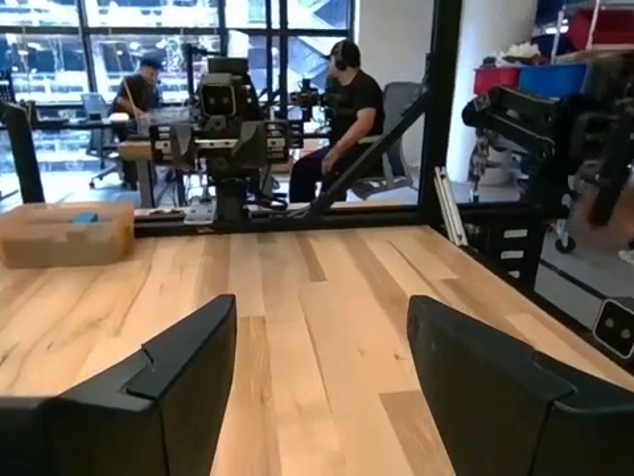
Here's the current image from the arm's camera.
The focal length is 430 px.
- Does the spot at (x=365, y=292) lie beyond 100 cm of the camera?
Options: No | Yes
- No
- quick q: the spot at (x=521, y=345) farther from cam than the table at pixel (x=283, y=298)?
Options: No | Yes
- No
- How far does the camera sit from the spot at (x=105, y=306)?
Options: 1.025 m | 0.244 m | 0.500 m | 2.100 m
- 0.500 m
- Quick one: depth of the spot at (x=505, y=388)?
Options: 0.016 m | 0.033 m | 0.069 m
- 0.069 m
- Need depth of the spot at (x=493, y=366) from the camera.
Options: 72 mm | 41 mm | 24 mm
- 72 mm
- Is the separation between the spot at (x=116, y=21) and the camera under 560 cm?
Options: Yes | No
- Yes
